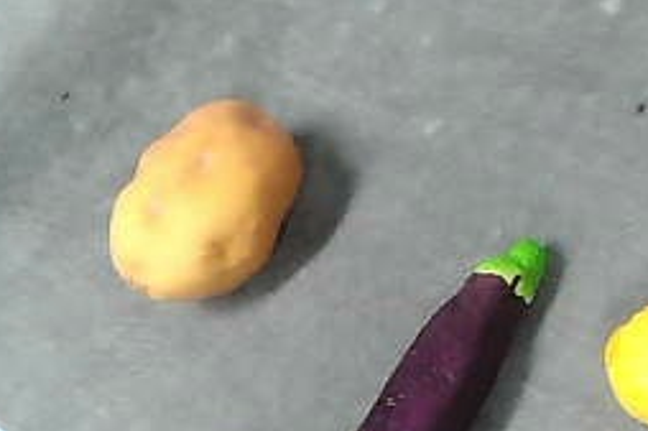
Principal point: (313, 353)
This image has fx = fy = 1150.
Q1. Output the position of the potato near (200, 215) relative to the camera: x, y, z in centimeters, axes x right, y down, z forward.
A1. (-4.6, -5.6, 46.2)

